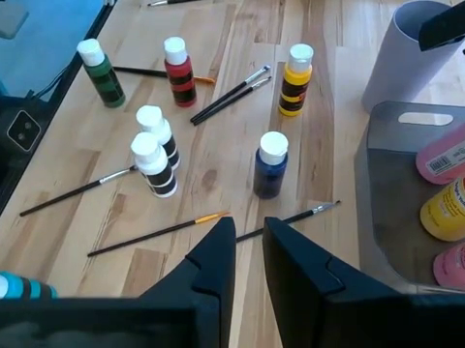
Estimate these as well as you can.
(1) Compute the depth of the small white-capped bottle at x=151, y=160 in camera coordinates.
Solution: 0.317 m
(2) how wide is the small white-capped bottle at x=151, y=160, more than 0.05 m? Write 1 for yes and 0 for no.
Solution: 0
